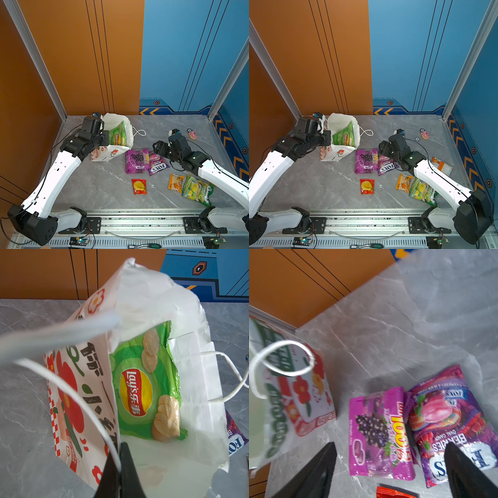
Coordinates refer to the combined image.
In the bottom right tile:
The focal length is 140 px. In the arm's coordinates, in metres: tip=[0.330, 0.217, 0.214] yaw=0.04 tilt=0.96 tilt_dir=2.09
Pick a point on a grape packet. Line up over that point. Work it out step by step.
Grape packet: pixel (380, 434)
Spot straight below the gripper: (443, 434)
Gap right in the image ≈ -0.093 m
Gap up in the image ≈ -0.001 m
Image right, in the arm's axes = (cos(yaw), sin(yaw)) = (cos(0.04), sin(0.04)) = (0.999, 0.040)
Image up, in the arm's axes = (-sin(yaw), cos(yaw)) = (-0.040, 0.999)
Move = gap right × image right + gap up × image up = -0.093 × (0.999, 0.040) + (-0.001) × (-0.040, 0.999) = (-0.093, -0.005) m
New position = tip + move = (0.330, 0.217) + (-0.093, -0.005) = (0.237, 0.212) m
Distance to move = √((-0.093)² + (-0.005)²) = 0.093 m
Lined up before the move (within 0.02 m)? 0.093 ≥ 0.02, so no
